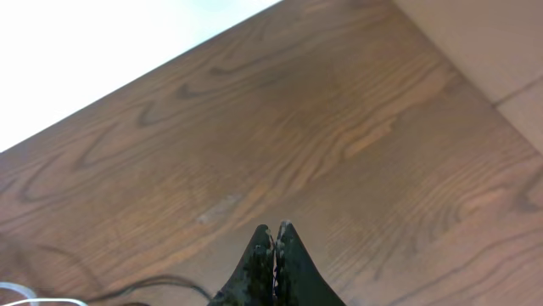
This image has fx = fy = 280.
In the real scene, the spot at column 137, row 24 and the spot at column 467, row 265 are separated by 645 mm, point to point.
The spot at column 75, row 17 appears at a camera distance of 387 mm.
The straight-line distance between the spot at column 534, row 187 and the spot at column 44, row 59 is 796 mm.
